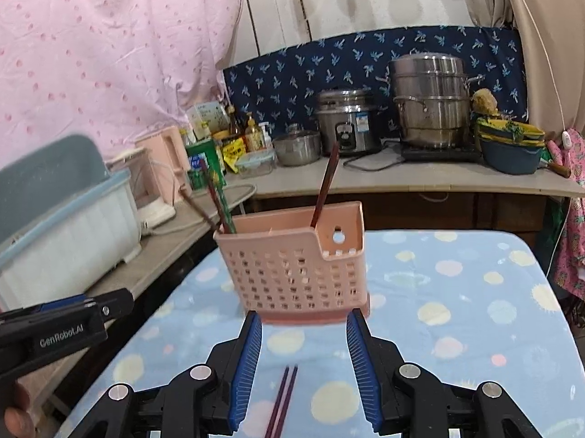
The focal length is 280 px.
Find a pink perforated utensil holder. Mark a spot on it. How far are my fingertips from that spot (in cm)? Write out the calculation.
Where the fingertips would meet: pixel (306, 327), depth: about 12.9 cm
Pink perforated utensil holder: pixel (297, 269), depth: about 33.9 cm
Ahead = object depth - fingertip depth = 33.9 - 12.9 = 21.0 cm
Right of the fingertips: about -0.8 cm
Down from the fingertips: about -1.2 cm
Total distance = sqrt(ahead^2 + right^2 + down^2) = sqrt(21.0^2 + (-0.8)^2 + (-1.2)^2) = 21.0 cm
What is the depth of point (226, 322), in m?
0.416
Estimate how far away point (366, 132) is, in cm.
95.3
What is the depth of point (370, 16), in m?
0.945
